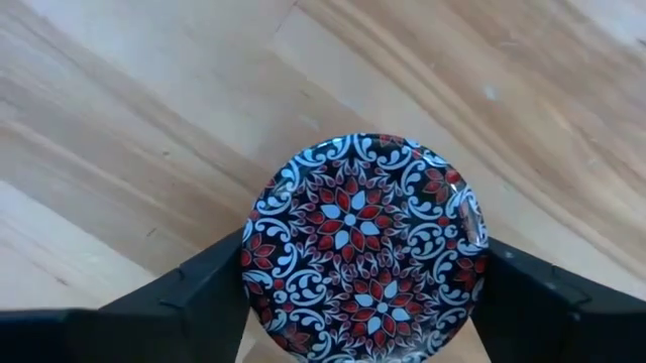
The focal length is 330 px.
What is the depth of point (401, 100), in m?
0.115
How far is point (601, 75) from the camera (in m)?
0.117
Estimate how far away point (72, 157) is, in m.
0.112
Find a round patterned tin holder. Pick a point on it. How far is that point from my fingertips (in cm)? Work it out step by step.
Where the fingertips would meet: pixel (361, 237), depth ≈ 10.9 cm
Round patterned tin holder: pixel (364, 258), depth ≈ 8.2 cm
Ahead = object depth − fingertip depth = 8.2 − 10.9 = -2.7 cm
Right of the fingertips ≈ -0.2 cm
Down from the fingertips ≈ 0.1 cm
Distance = √(ahead² + right² + down²) = √((-2.7)² + (-0.2)² + 0.1²) = 2.7 cm
